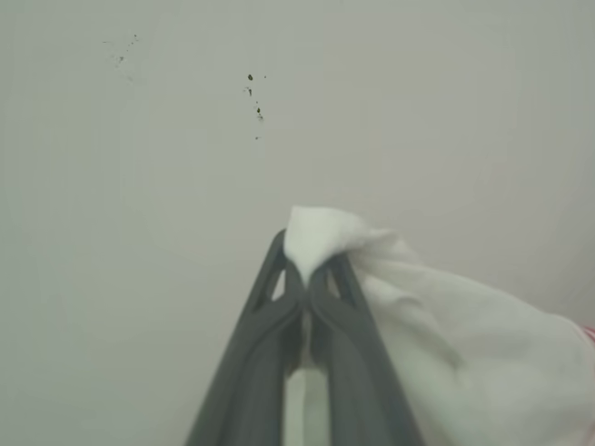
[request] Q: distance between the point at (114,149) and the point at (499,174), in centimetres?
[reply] Approx. 31.5 centimeters.
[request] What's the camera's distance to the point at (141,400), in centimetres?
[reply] Approx. 36.2 centimeters.
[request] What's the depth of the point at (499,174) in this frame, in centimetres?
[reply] Approx. 37.7 centimeters.
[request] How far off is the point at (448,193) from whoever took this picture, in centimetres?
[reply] Approx. 37.3 centimeters.
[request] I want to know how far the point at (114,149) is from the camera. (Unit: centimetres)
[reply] Approx. 33.3 centimeters.
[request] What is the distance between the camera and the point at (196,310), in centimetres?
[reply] Approx. 35.8 centimeters.
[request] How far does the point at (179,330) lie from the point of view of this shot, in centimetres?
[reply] Approx. 35.8 centimeters.
